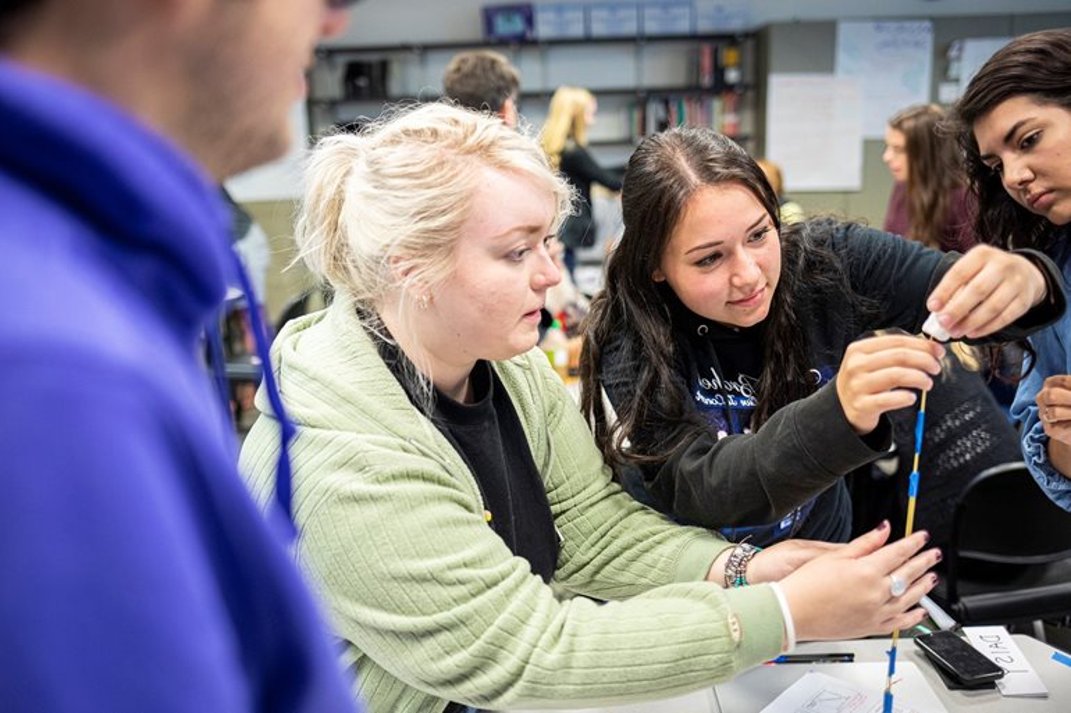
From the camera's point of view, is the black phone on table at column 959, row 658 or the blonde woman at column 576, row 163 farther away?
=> the blonde woman
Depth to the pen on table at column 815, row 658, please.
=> 1.51 m
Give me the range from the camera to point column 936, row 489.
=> 2.16 m
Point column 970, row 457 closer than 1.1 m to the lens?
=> no
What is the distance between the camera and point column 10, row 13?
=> 0.77 m
